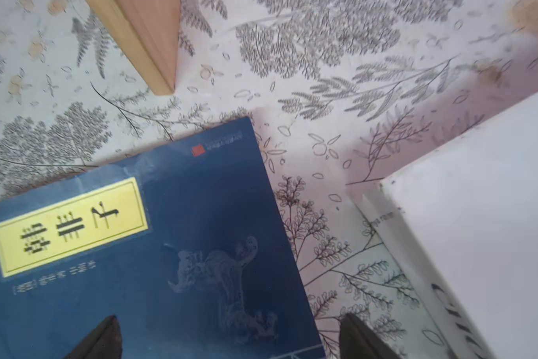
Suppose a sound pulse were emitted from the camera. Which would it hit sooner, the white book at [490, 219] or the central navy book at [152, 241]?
the white book
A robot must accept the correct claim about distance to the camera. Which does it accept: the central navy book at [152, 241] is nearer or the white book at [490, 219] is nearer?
the white book is nearer
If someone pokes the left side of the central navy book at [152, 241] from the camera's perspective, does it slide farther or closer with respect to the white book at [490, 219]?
closer
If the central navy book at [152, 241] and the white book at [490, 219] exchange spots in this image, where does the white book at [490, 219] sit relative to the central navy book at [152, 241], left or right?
left
